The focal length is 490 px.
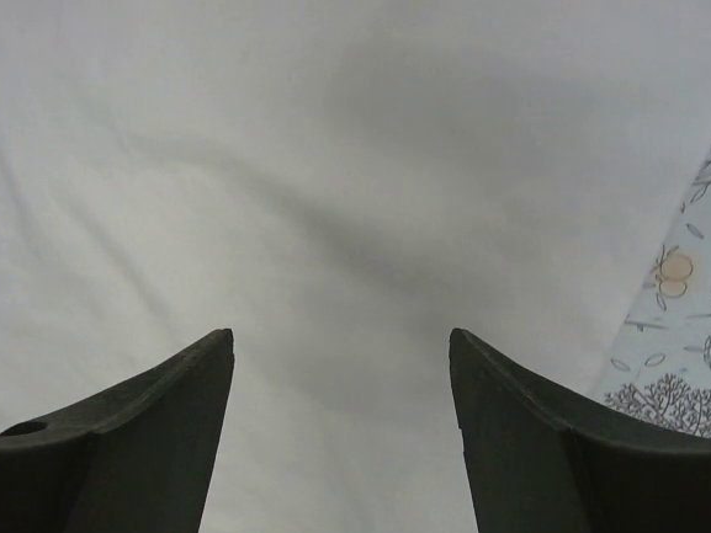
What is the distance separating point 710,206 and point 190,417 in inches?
6.98

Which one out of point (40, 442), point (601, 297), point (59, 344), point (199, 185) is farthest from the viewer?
point (59, 344)

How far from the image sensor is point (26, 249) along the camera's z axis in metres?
0.257

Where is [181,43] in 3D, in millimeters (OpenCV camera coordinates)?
(-72, -92, 199)

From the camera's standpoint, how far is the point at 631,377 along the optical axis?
19.1 centimetres

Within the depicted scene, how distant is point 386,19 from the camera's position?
6.90 inches

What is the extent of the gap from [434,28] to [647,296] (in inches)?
4.90

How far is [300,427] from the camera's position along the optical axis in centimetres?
24.4

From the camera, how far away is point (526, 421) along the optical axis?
8.6 centimetres

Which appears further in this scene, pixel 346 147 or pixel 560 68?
pixel 346 147

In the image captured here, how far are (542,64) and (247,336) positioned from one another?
0.557ft

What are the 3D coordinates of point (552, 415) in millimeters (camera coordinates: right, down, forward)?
(34, 25, 82)

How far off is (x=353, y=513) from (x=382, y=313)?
119 millimetres

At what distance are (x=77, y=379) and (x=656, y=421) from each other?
0.976ft

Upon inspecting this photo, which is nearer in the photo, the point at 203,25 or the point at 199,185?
the point at 203,25

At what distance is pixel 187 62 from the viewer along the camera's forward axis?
200 millimetres

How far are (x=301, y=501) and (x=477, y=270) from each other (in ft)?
0.535

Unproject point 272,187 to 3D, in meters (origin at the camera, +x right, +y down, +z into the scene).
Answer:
(-0.035, -0.034, 0.207)

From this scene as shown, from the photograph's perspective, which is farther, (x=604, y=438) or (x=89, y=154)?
(x=89, y=154)

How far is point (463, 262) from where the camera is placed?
0.638ft

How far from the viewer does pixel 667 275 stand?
0.579 feet

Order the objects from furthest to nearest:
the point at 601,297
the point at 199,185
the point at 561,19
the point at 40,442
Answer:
1. the point at 199,185
2. the point at 601,297
3. the point at 561,19
4. the point at 40,442

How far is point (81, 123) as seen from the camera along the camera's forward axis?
0.223 m
